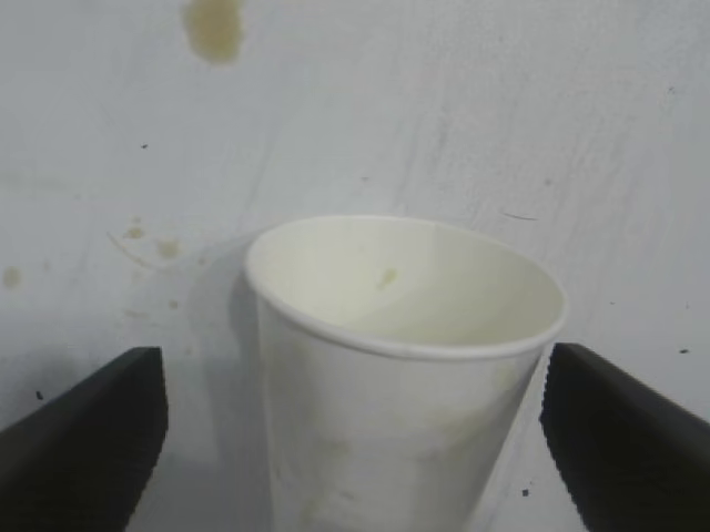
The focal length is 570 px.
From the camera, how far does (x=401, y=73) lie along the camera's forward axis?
0.15 metres

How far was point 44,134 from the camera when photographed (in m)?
0.15

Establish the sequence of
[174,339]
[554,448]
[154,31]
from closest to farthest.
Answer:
[554,448] < [154,31] < [174,339]

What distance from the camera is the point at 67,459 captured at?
0.277ft

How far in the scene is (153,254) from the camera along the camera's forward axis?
156 millimetres

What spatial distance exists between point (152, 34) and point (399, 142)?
67 millimetres

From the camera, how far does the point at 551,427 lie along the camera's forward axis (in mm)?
118

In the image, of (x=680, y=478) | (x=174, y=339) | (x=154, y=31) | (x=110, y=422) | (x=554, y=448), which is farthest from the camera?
(x=174, y=339)

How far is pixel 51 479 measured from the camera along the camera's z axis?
0.263 feet

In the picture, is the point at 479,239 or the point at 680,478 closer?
the point at 680,478

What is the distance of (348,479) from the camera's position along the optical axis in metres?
0.12

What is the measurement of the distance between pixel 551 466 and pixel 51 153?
172mm

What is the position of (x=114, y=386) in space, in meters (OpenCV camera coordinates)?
(-0.043, 0.024, 0.100)

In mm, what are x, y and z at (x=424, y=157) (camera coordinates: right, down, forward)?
(17, -25, 153)

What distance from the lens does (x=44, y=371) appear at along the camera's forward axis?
16.4 centimetres

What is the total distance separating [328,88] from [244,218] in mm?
41

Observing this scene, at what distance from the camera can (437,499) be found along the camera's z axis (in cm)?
11.7

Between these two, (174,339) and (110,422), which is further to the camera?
(174,339)

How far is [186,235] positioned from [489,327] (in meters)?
0.09

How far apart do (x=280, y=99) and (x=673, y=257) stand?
11.9 cm

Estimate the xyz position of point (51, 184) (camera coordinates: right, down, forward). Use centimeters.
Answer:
(-8.1, -1.7, 14.9)

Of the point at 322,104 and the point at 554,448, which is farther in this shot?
the point at 322,104

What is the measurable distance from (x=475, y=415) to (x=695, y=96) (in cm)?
10.7
